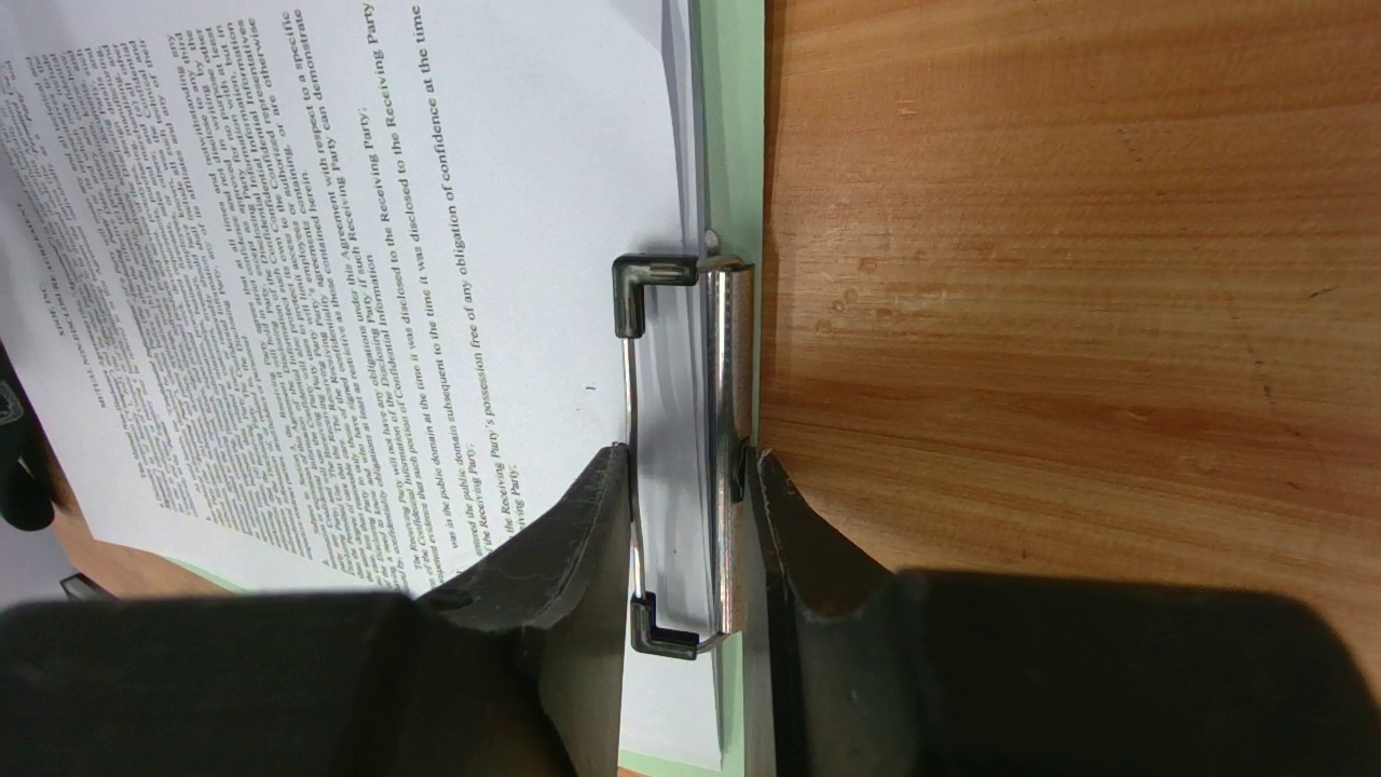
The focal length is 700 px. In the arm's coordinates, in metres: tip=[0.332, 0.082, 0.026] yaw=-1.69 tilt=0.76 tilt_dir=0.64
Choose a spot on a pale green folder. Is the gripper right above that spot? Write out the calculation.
Pale green folder: at (733, 128)
Going straight down, the gripper lands at: (678, 466)
Error right in the image ≈ 0.008 m
Error up in the image ≈ 0.067 m
Image right, in the arm's axes = (cos(yaw), sin(yaw)) = (cos(-1.69), sin(-1.69)) = (-0.119, -0.993)
Image up, in the arm's axes = (-sin(yaw), cos(yaw)) = (0.993, -0.119)
Move = error right × image right + error up × image up = 0.008 × (-0.119, -0.993) + 0.067 × (0.993, -0.119) = (0.066, -0.016) m
New position = tip + move = (0.332, 0.082) + (0.066, -0.016) = (0.398, 0.066) m
Distance to move = √(0.066² + (-0.016)²) = 0.068 m
Lined up (within 0.02 m)? 0.068 ≥ 0.02, so no
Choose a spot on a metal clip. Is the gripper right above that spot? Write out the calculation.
Metal clip: at (691, 371)
Going straight down, the gripper lands at: (678, 466)
Error right in the image ≈ 0.005 m
Error up in the image ≈ 0.023 m
Image right, in the arm's axes = (cos(yaw), sin(yaw)) = (cos(-1.69), sin(-1.69)) = (-0.119, -0.993)
Image up, in the arm's axes = (-sin(yaw), cos(yaw)) = (0.993, -0.119)
Move = error right × image right + error up × image up = 0.005 × (-0.119, -0.993) + 0.023 × (0.993, -0.119) = (0.022, -0.008) m
New position = tip + move = (0.332, 0.082) + (0.022, -0.008) = (0.354, 0.074) m
Distance to move = √(0.022² + (-0.008)²) = 0.023 m
Lined up (within 0.02 m)? 0.023 ≥ 0.02, so no
